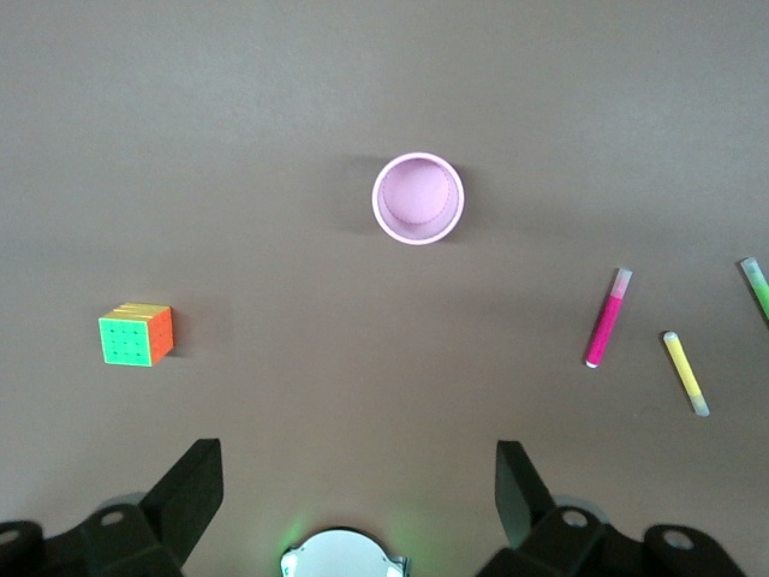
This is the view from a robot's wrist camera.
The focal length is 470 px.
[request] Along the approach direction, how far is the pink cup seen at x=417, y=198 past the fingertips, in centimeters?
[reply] 39.8 cm.
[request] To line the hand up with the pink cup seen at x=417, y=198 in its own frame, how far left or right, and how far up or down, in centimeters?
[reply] Right: 4.4 cm, then up: 13.9 cm.
